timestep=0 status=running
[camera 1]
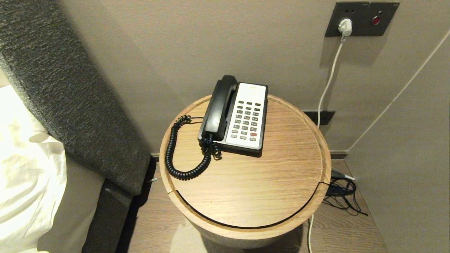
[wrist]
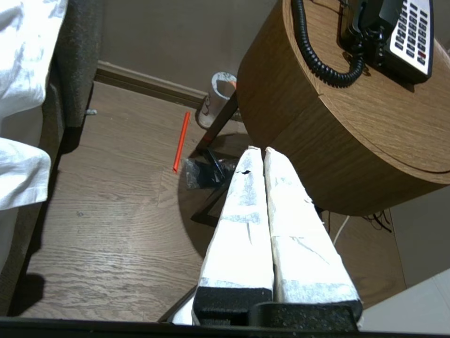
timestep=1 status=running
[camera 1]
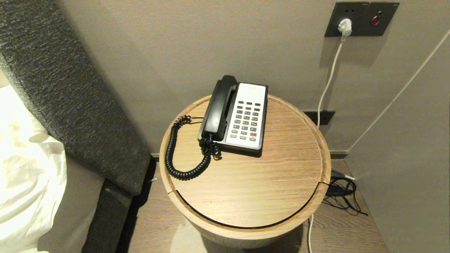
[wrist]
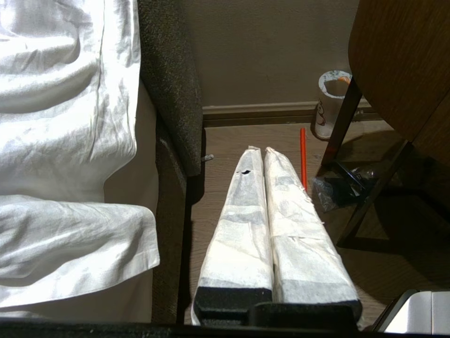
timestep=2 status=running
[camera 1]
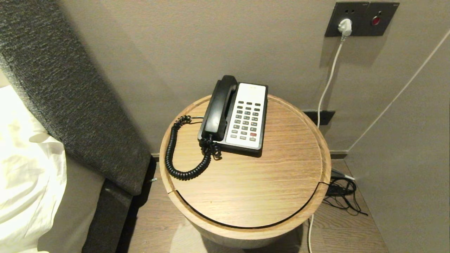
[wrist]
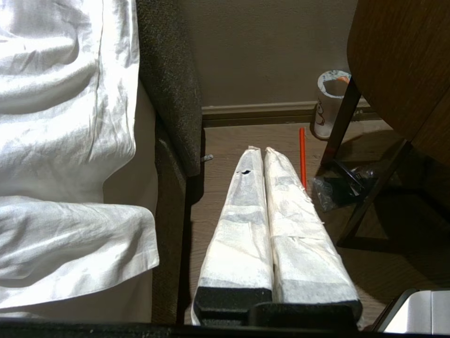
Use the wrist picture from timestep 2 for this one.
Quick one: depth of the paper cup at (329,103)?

79.1cm.

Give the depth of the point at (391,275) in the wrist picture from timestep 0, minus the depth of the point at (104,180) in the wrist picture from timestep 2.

81.5cm.

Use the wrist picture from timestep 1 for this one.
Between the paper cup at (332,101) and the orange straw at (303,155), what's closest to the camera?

The paper cup.

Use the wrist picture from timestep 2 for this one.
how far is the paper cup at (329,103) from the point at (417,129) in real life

48.0cm.

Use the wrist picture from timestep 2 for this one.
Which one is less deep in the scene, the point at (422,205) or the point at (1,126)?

The point at (1,126).

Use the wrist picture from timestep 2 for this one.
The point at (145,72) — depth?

41.5cm.

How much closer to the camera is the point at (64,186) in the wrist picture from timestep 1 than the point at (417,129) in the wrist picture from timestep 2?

9.7cm.

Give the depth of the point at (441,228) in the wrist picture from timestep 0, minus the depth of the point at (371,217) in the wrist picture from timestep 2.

21.9cm.

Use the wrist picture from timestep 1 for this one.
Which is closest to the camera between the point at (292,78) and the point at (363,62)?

The point at (363,62).

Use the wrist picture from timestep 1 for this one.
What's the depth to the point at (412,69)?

30.2cm.

